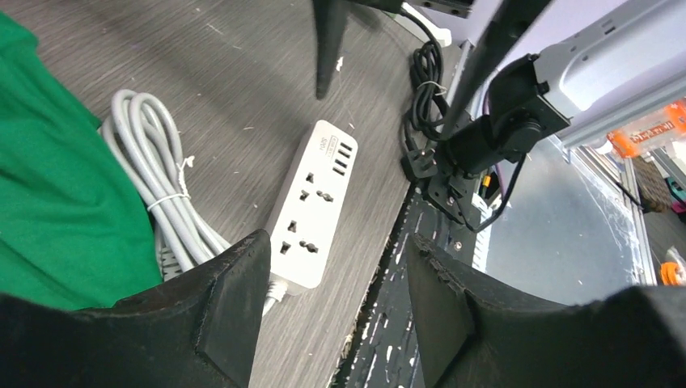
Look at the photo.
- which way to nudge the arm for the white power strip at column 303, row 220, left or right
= left
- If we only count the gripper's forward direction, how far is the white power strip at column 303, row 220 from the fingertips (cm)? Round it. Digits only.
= 8
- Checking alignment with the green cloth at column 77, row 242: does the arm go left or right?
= left
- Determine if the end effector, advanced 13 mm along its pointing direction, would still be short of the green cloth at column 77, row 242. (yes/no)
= yes
